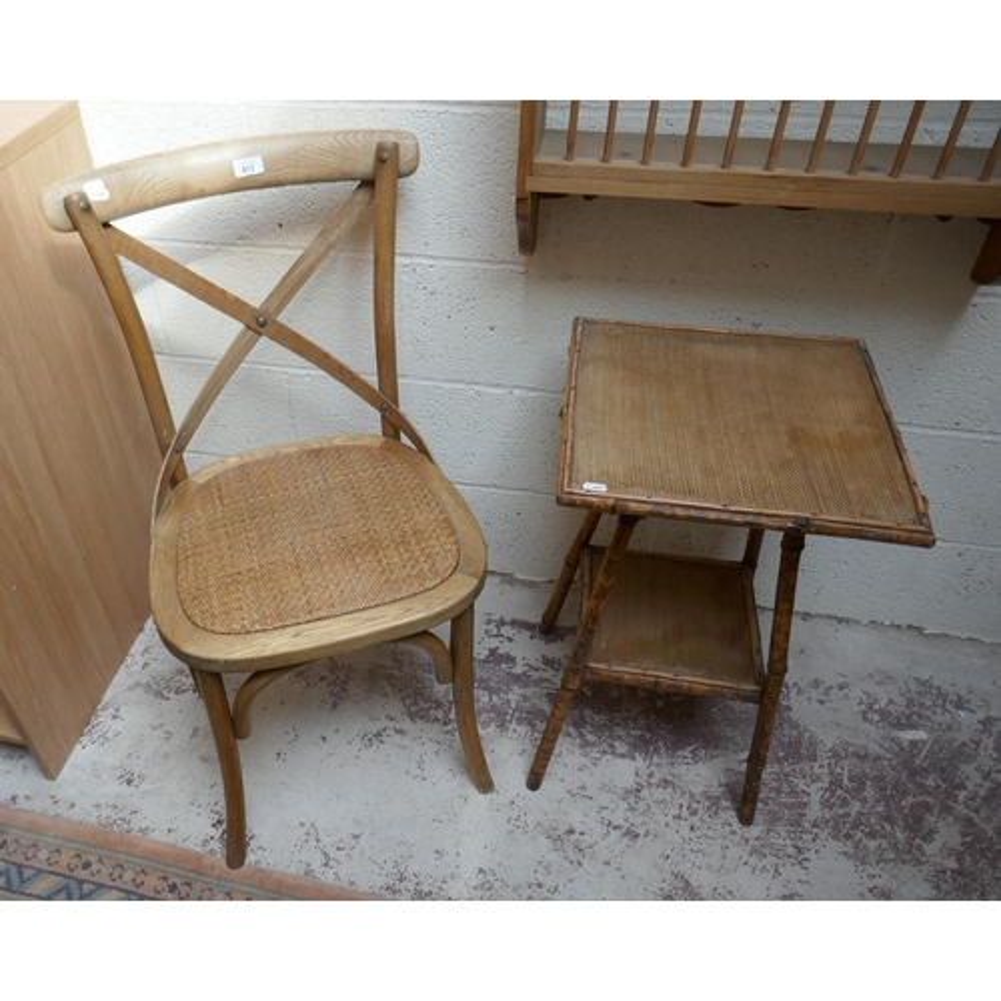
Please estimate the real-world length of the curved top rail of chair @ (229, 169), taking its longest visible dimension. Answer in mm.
454
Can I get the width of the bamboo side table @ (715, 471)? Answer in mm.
456
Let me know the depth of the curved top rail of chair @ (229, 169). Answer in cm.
151.4
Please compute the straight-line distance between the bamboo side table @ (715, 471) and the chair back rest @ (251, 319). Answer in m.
0.613
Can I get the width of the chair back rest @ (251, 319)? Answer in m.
0.461
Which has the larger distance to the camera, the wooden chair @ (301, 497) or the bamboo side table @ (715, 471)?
wooden chair
